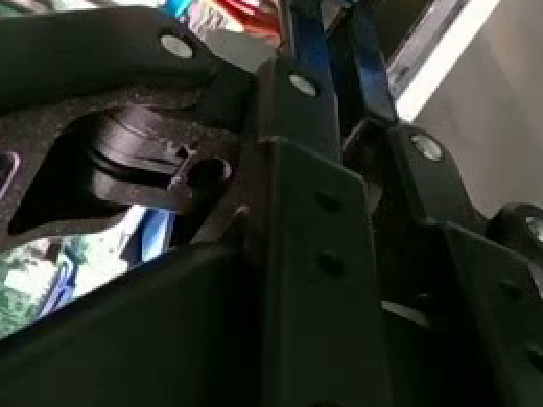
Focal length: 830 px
distance from camera to pixel 305,97? Answer in a sentence.
As far as I can tell, pixel 305,97 is 11.6 centimeters from the camera.
closest to cam between pixel 168,182 and pixel 80,337? Answer in a sentence.
Looking at pixel 168,182 and pixel 80,337, the camera sits closer to pixel 80,337.
i need the depth for pixel 404,278
Answer in a sentence.
The camera sees pixel 404,278 at a depth of 10.7 centimeters.
So how far is pixel 404,278 from pixel 80,337? Answer in a sentence.
The vector from pixel 404,278 to pixel 80,337 has a length of 4.7 centimeters.
What is the depth value of pixel 351,147? Answer in a sentence.
In camera coordinates, pixel 351,147 has a depth of 13.1 centimeters.
